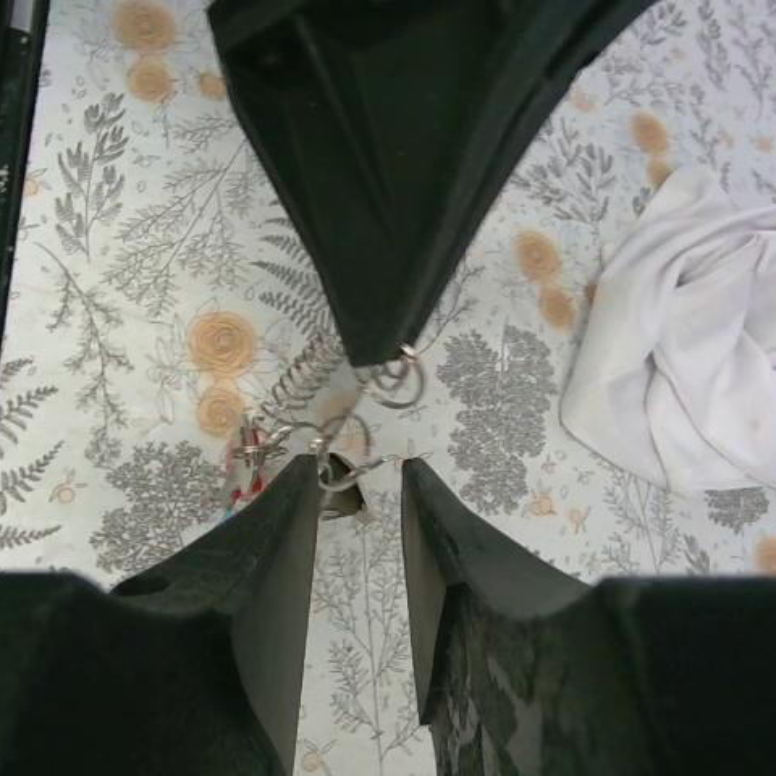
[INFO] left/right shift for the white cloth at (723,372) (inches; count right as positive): +10.3
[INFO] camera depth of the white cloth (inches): 18.0
